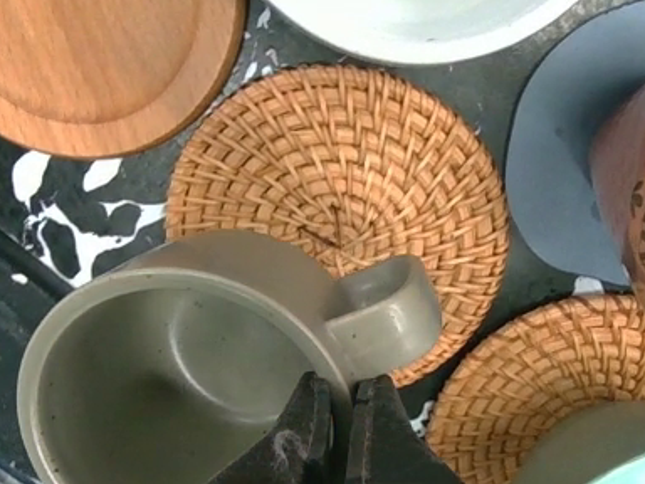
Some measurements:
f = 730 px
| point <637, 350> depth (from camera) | 214 mm |
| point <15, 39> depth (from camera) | 201 mm |
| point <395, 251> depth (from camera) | 211 mm |
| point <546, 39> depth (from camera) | 197 mm |
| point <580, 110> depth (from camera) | 200 mm |
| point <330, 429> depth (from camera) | 113 mm |
